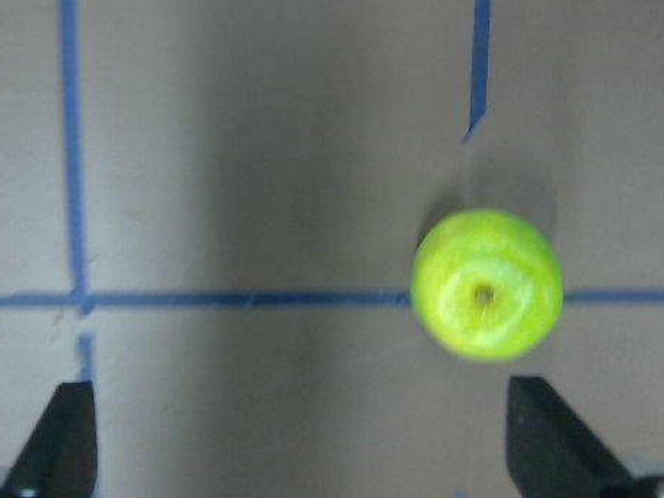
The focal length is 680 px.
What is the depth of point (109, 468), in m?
0.429
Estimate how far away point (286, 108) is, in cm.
40.5
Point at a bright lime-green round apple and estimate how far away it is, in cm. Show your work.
Pixel: (488, 287)
Endpoints: (412, 285), (562, 285)
Size in the image = 562 - 412 = 150 px
True size ~ 8.2 cm
Depth = focal length * true size / size in the image = 680 * 8.2 / 150 = 37.2 cm
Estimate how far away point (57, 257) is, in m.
0.412
